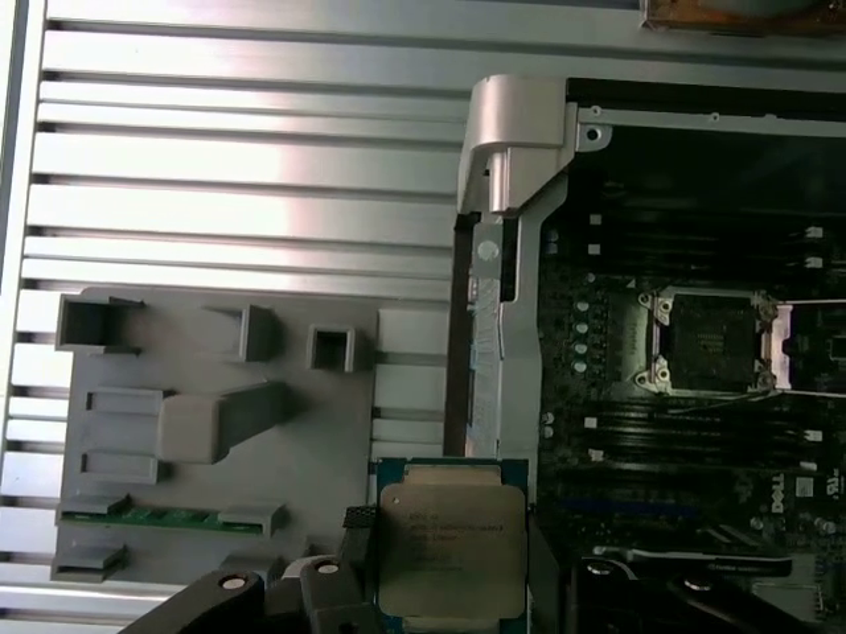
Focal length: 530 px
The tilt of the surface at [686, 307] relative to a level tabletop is 2 deg.
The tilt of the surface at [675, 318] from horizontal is 2 deg.
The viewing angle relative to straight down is 5 deg.
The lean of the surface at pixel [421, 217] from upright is 90 deg.
